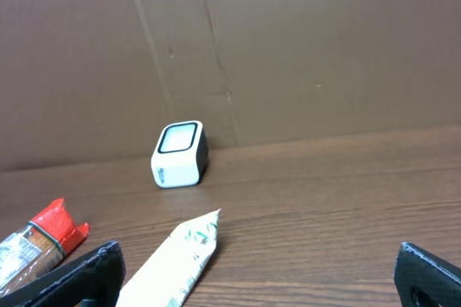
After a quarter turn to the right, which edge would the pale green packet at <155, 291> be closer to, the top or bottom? top
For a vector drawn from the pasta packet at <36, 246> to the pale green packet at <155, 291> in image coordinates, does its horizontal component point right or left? right
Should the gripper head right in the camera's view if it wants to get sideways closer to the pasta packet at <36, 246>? no
